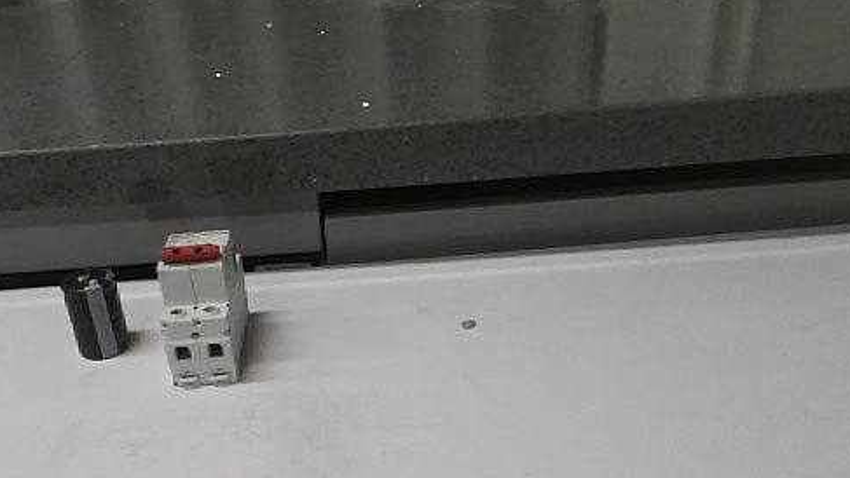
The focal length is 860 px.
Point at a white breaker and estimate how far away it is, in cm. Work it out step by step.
Location: (203, 309)
Endpoints: (198, 233), (209, 384)
Size in the image = √((209 - 198)² + (384 - 233)²) = 151 px
Physical size ≈ 8.1 cm
Depth = focal length · physical size / size in the image = 860 · 8.1 / 151 = 46.1 cm
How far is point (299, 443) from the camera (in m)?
0.411
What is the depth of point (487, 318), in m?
0.496
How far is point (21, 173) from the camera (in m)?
0.531
